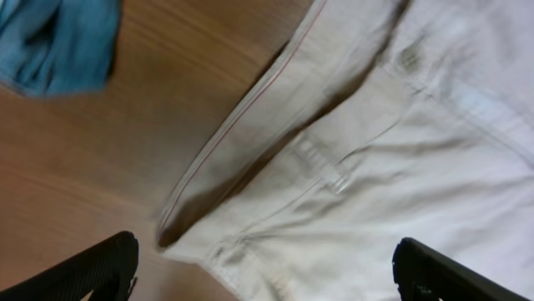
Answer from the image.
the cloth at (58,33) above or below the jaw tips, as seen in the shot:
above
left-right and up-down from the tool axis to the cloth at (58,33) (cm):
12.4 left, then 6.5 up
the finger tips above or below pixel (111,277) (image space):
above
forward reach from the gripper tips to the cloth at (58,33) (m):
0.104
